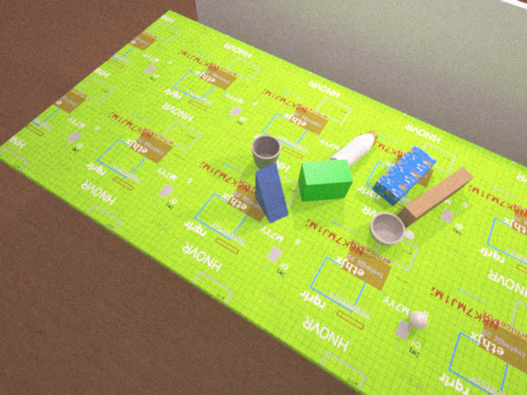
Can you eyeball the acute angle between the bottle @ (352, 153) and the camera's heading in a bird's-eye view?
44 deg
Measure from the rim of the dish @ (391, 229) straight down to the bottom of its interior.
3 cm
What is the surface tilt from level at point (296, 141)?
0 deg
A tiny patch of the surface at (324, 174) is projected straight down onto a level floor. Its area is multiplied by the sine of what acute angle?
90 deg
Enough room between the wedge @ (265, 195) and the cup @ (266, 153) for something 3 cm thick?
Yep
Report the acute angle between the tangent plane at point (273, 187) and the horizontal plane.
55 deg
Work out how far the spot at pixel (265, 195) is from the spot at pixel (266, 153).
17 cm
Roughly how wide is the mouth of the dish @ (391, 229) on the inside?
7 cm
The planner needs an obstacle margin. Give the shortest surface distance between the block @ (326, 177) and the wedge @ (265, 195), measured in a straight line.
5 cm
